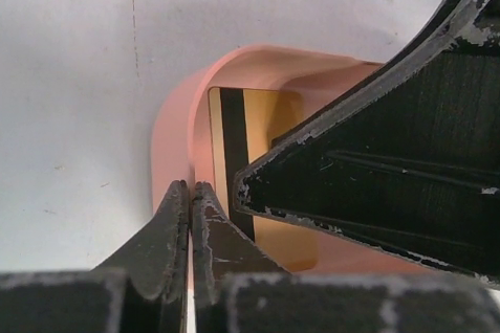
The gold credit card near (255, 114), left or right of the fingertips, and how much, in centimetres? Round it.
3 cm right, approximately.
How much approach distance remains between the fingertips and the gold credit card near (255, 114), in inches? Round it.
2 in.
